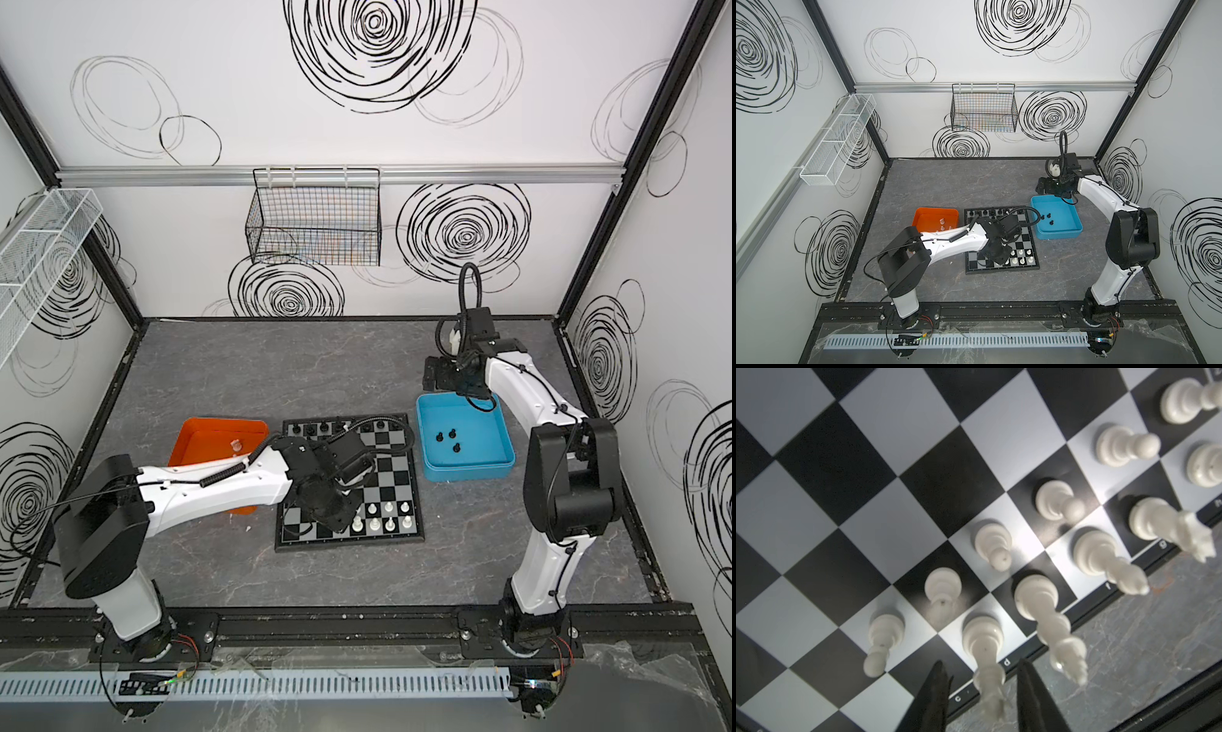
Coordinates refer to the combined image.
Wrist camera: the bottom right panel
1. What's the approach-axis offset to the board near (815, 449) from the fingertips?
39 mm
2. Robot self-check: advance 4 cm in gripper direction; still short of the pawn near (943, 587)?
No
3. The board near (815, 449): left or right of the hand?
Left
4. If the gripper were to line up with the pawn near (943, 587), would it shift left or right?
Left
